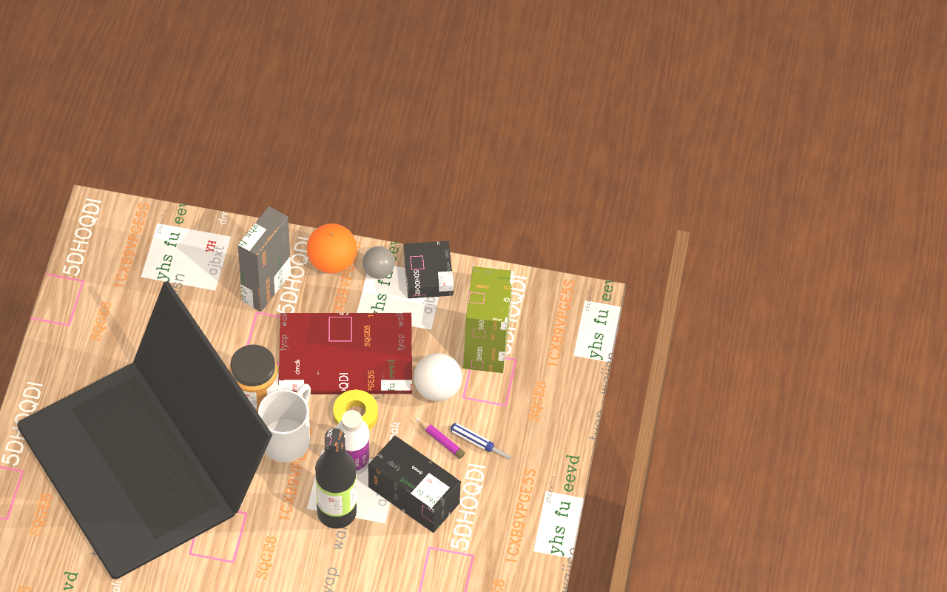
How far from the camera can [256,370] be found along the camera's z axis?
4.261 metres

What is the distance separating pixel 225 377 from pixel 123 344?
302 mm

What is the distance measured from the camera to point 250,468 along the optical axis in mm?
4177

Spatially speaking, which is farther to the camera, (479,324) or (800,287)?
(800,287)

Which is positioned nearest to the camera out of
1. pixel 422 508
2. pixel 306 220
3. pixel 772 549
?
pixel 422 508

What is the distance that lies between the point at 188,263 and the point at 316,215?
3.285 feet

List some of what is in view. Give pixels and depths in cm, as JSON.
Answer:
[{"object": "bottle", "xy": [356, 439], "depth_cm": 421.6}, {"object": "box", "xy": [487, 319], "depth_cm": 427.3}]

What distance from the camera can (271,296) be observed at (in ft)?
14.612

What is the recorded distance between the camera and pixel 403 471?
166.23 inches

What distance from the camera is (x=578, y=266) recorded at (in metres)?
5.433

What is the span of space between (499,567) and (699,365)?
1.200m

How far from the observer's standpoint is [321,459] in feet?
13.537

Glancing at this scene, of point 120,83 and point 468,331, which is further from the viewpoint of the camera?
point 120,83

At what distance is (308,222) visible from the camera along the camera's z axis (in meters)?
5.469

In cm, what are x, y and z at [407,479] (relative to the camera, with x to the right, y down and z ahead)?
(-9.9, 27.5, 421.5)

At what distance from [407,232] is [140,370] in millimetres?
1186

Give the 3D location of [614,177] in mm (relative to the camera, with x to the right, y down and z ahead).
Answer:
(278, -232, 5545)

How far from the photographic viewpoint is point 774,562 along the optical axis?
5109 mm
